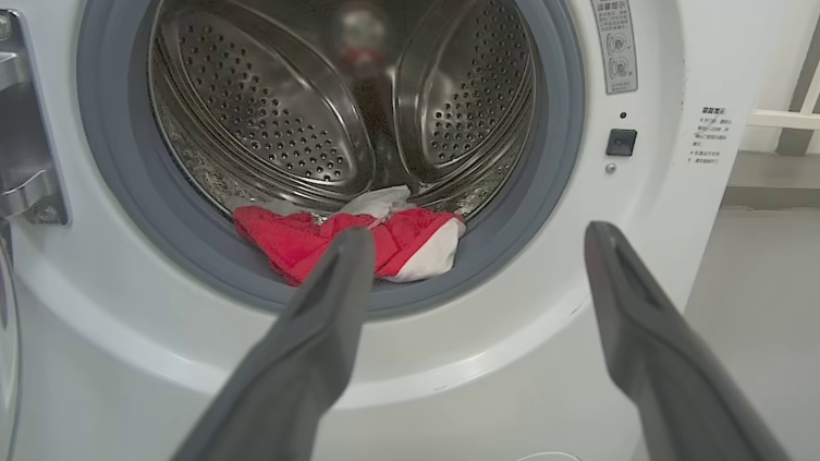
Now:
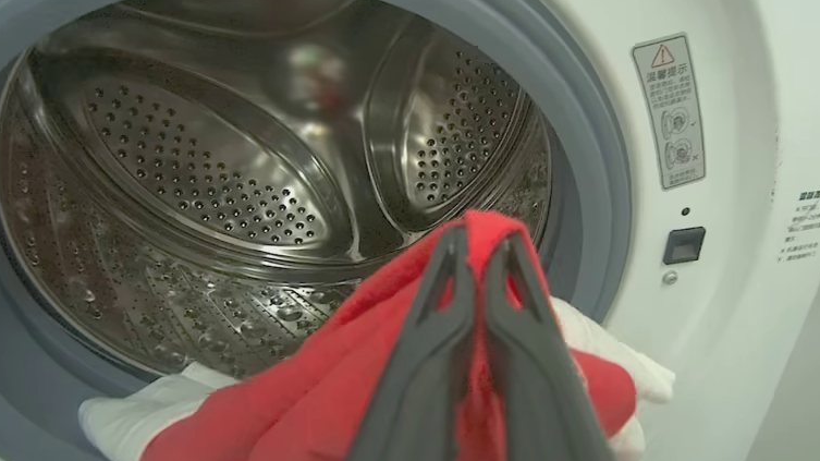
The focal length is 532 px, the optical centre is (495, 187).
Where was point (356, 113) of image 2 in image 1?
[390, 72]
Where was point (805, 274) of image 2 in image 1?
[710, 177]
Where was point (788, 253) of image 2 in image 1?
[696, 156]
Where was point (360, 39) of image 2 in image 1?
[401, 14]
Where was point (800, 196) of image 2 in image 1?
[703, 110]
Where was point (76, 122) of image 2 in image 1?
[168, 49]
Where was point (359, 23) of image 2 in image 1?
[403, 0]
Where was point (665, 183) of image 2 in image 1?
[609, 90]
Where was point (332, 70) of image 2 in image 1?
[375, 33]
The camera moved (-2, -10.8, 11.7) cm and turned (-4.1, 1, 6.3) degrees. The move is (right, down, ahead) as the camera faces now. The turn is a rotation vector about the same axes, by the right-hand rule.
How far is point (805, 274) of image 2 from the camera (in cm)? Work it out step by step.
Match in image 1: (710, 177)
Lens distortion: small
Corrected for the turn = (710, 177) rotated by (4.1, -1, -6.3) degrees = (696, 116)
Disparity in y = 116 − 274 = -158 px
Pixels from centre = 116 − 187 = -71 px
Depth = (focal length × move down − pixels from centre × move ahead) / disparity = (532 × (-10.8) − (-71) × 11.7) / (-158) = (-5745.6 − (-830.7)) / (-158) = -4914.9 / (-158) = 31.1 cm
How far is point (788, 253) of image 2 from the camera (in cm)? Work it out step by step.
Match in image 1: (696, 156)
Lens distortion: small
Corrected for the turn = (696, 156) rotated by (4.1, -1, -6.3) degrees = (680, 96)
Disparity in y = 96 − 253 = -157 px
Pixels from centre = 96 − 187 = -91 px
Depth = (focal length × move down − pixels from centre × move ahead) / disparity = (532 × (-10.8) − (-91) × 11.7) / (-157) = (-5745.6 − (-1064.7)) / (-157) = -4680.9 / (-157) = 29.8 cm
